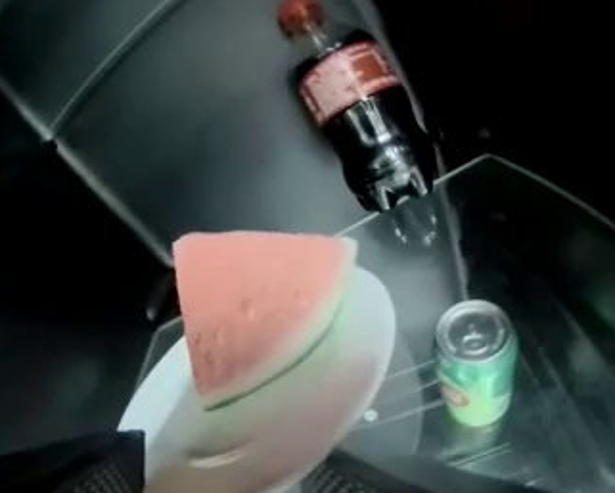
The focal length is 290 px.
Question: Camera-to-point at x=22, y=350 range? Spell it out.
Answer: Eleven centimetres

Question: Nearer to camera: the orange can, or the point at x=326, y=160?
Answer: Not in frame

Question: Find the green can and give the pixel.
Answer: x=476, y=365

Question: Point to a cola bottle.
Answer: x=359, y=100

